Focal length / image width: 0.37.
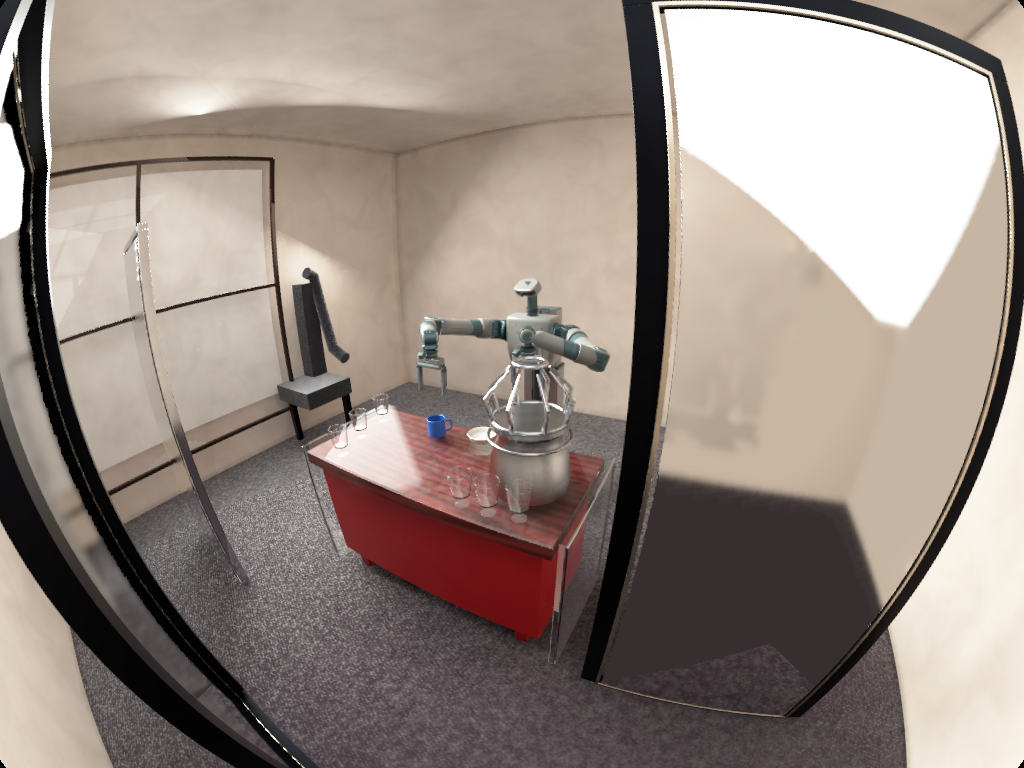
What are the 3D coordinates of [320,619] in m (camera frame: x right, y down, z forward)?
(-0.980, 1.205, 1.531)

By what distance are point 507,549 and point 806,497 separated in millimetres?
981

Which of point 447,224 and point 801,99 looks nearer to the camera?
point 801,99

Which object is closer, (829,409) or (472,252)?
(829,409)

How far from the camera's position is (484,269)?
156.63 inches

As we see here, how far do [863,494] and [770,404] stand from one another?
1.209 feet

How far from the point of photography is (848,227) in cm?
50.1

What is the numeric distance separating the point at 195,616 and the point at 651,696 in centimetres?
234.8

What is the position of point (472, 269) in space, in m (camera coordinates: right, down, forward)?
(-0.432, -1.252, 4.046)

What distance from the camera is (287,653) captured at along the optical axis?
1.29 meters

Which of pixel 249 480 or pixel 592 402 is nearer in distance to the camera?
pixel 249 480

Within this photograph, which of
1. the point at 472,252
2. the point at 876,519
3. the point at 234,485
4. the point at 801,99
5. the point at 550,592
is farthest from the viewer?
the point at 472,252

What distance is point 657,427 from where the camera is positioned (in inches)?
32.73

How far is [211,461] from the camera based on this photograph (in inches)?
104.32

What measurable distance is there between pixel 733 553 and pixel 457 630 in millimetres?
1340

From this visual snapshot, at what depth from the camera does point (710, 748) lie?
0.85 metres

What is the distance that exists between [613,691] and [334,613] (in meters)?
1.40

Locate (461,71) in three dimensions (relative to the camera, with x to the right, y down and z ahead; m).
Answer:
(-0.350, -2.167, 2.021)

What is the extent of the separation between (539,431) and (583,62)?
241.5cm

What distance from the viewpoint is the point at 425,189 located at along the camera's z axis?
13.103ft

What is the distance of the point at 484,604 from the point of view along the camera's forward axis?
1475 millimetres

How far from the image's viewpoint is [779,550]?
75.6 centimetres

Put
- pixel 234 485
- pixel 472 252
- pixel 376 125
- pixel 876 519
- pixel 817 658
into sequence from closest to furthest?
1. pixel 876 519
2. pixel 817 658
3. pixel 234 485
4. pixel 376 125
5. pixel 472 252
